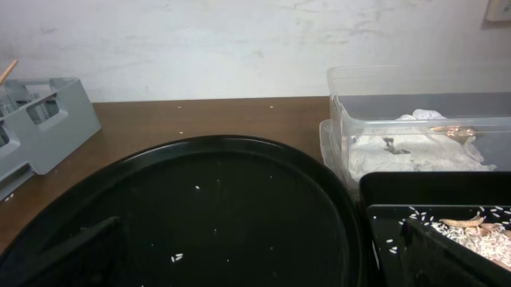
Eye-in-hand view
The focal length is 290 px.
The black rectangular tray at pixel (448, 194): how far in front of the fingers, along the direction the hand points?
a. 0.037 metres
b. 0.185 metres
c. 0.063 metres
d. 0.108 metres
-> b
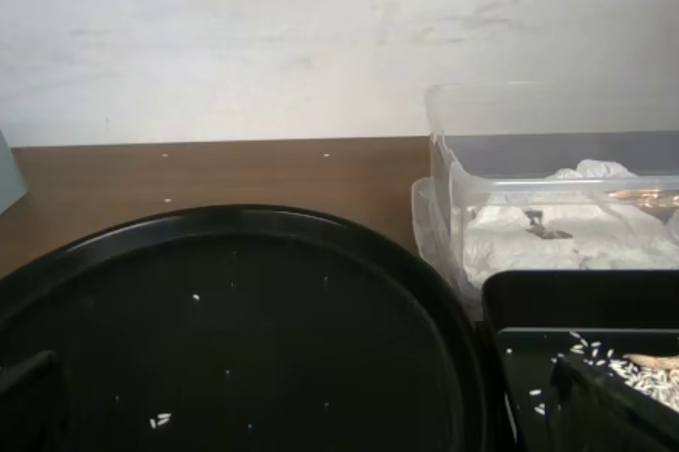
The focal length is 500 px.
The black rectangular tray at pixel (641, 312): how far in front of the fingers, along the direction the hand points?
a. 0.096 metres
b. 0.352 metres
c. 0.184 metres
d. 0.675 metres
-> c
